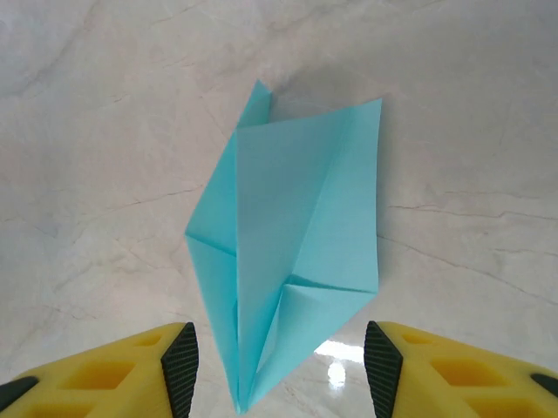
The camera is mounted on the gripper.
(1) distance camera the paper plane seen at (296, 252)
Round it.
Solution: From where the picture was taken, the paper plane seen at (296, 252) is about 0.20 meters away.
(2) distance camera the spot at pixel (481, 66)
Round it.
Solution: From where the picture was taken, the spot at pixel (481, 66) is about 0.15 meters away.
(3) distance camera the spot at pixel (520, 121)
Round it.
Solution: From where the picture was taken, the spot at pixel (520, 121) is about 0.15 meters away.
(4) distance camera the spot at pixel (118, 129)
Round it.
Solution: From where the picture was taken, the spot at pixel (118, 129) is about 0.26 meters away.
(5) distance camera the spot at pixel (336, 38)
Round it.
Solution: From where the picture was taken, the spot at pixel (336, 38) is about 0.18 meters away.
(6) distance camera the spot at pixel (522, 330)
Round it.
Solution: From where the picture was taken, the spot at pixel (522, 330) is about 0.15 meters away.
